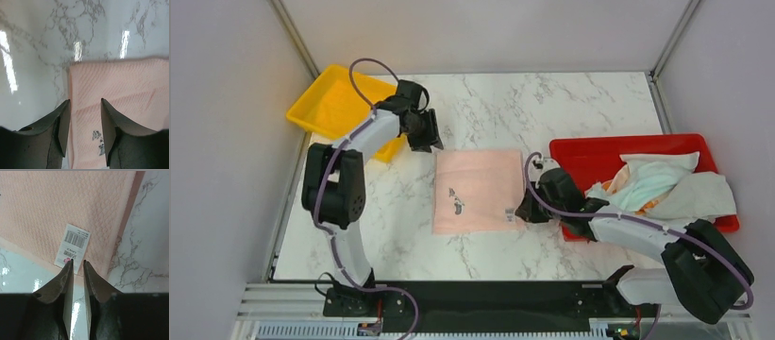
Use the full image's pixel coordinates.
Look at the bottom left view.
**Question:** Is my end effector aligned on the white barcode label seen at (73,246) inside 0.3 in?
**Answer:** No.

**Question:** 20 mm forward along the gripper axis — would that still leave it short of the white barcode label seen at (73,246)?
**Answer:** Yes.

